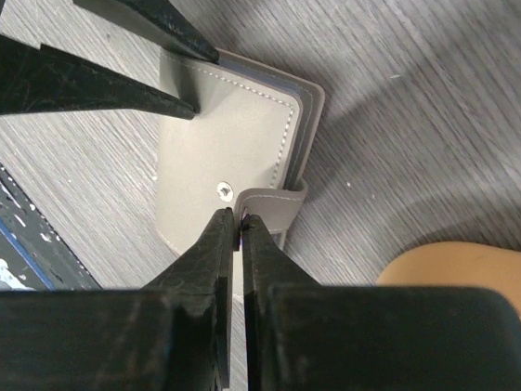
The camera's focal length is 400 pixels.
Input: What distance along the pointing axis separates the jaws from the grey-taupe card holder @ (233, 153)?
Options: 11 cm | 4 cm | 6 cm
Output: 4 cm
